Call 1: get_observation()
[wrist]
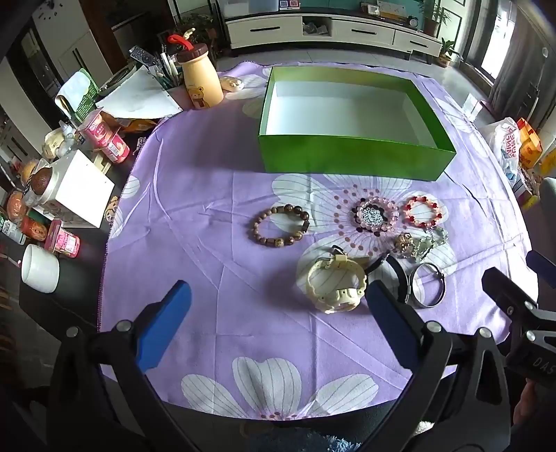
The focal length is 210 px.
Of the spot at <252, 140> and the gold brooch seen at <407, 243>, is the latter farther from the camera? no
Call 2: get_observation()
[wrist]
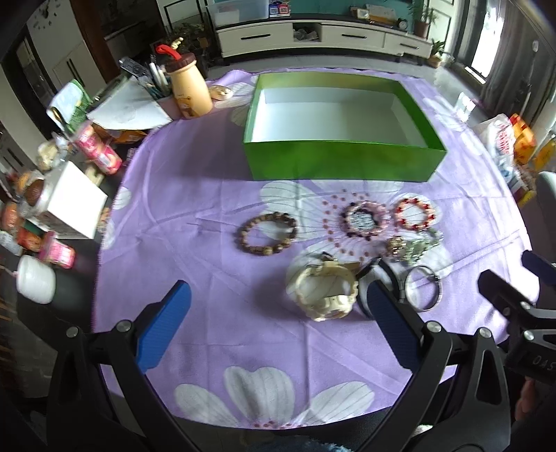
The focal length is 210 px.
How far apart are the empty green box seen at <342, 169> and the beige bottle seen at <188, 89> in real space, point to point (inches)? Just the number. 12.9
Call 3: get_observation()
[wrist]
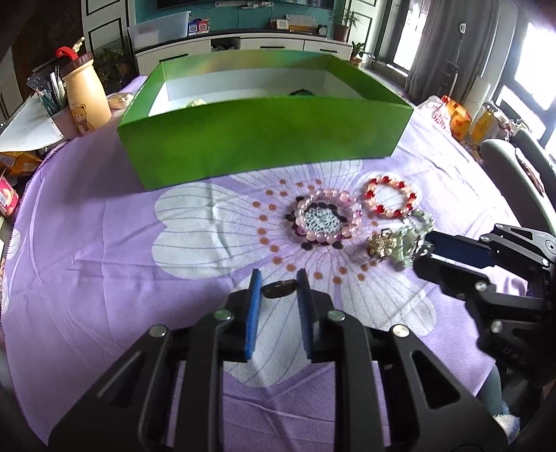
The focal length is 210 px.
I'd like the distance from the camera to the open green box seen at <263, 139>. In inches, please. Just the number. 6.5
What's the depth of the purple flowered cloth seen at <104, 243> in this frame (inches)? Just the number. 5.3
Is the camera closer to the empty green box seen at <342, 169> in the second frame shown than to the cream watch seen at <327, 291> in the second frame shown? no
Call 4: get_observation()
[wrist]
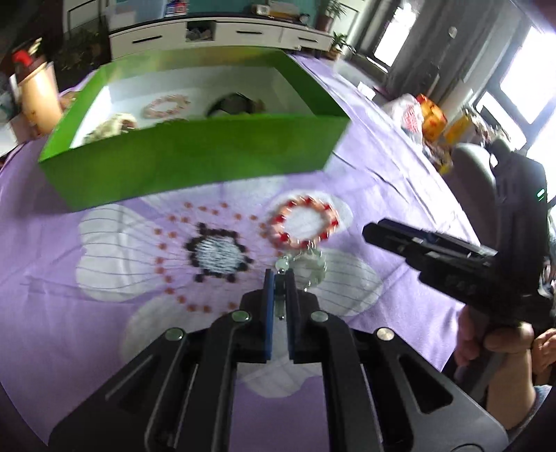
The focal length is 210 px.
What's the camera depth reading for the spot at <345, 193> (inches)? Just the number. 8.9
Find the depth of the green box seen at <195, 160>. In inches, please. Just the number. 6.1
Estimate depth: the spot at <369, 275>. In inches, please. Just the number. 7.1
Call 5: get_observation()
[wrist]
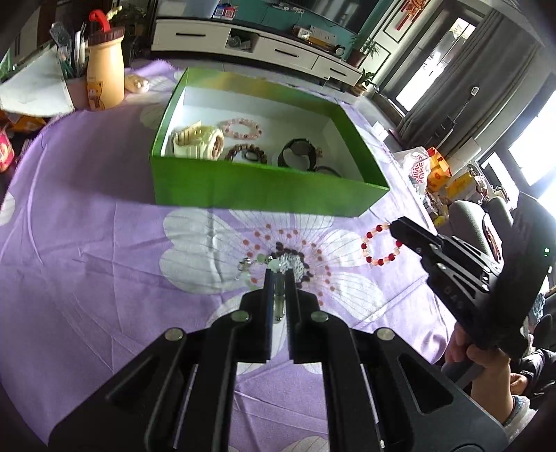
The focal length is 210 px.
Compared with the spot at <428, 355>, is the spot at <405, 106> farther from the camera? yes
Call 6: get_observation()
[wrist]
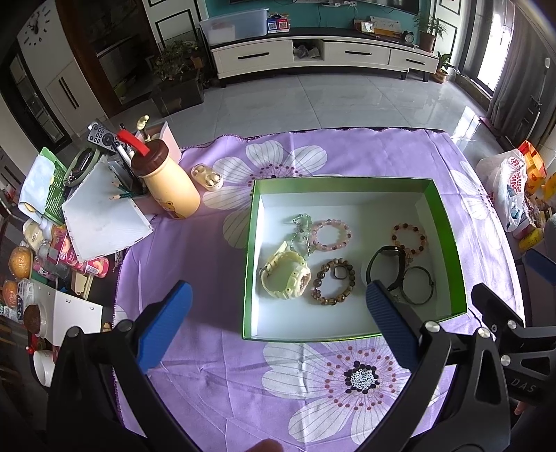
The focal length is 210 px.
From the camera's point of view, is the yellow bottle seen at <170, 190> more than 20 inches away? no
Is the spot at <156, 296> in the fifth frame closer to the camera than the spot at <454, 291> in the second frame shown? yes
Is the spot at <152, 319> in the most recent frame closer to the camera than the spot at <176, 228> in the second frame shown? yes
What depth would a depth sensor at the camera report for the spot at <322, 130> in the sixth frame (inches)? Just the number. 17.1
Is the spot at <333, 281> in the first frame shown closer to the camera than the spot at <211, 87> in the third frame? yes
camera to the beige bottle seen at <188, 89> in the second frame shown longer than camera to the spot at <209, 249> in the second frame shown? yes
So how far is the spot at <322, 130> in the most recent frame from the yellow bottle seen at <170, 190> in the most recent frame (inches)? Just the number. 13.1
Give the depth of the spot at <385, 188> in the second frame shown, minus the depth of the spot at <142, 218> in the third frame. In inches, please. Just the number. 4.9
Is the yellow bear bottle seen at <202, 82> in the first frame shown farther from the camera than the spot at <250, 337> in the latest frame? yes
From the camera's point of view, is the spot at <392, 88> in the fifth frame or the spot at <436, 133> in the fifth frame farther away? spot at <392, 88> in the fifth frame
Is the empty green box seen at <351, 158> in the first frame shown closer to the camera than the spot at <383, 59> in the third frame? yes
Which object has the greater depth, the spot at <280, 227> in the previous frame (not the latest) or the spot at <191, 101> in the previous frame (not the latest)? spot at <191, 101> in the previous frame (not the latest)
